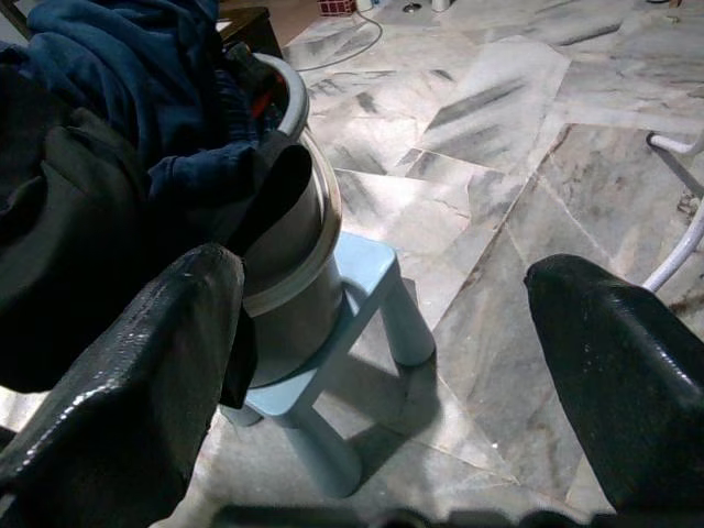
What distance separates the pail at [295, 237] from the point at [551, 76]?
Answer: As the crow flies, the pail at [295, 237] to the point at [551, 76] is 47.5in.
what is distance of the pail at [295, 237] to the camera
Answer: Along the camera's viewing axis, the pail at [295, 237] is 15.6in out.
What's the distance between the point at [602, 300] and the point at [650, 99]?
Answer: The estimated distance from the point at [650, 99] to the point at [602, 300] is 52.5in.
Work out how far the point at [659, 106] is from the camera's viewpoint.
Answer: The picture puts the point at [659, 106] at a depth of 43.3in.
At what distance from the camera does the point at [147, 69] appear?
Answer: Seen from the camera, the point at [147, 69] lies at a depth of 14.0in.
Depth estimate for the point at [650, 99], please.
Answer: The point at [650, 99] lies at roughly 44.2in from the camera.
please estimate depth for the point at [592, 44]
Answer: The z-distance from the camera to the point at [592, 44] is 53.0in.
